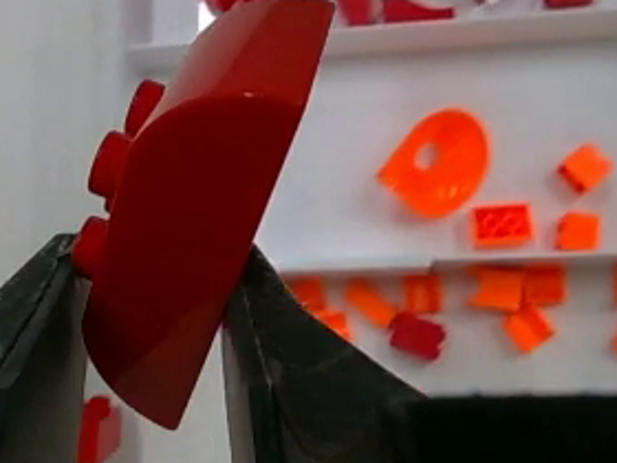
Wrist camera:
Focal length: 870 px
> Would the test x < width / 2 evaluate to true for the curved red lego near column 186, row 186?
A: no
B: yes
B
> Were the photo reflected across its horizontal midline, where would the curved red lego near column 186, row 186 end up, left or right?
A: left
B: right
A
